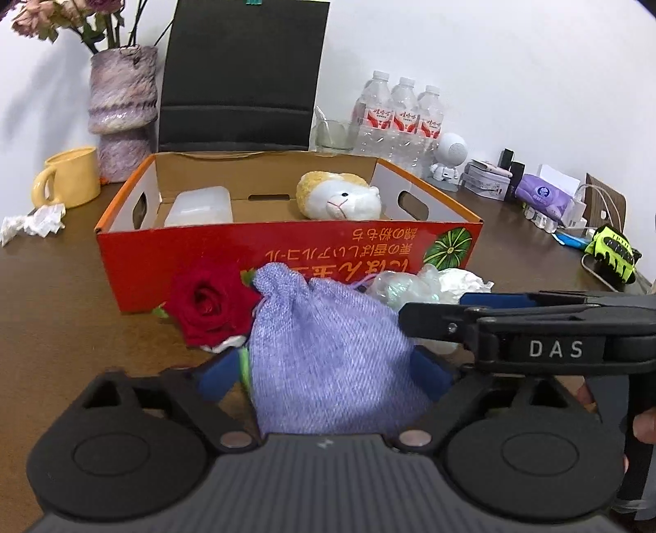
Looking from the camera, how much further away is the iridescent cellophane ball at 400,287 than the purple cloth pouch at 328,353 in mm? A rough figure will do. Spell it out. thirty-nine millimetres
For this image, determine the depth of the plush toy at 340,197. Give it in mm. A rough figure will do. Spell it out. two hundred ninety-nine millimetres
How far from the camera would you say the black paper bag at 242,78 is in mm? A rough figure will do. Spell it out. three hundred ninety-nine millimetres
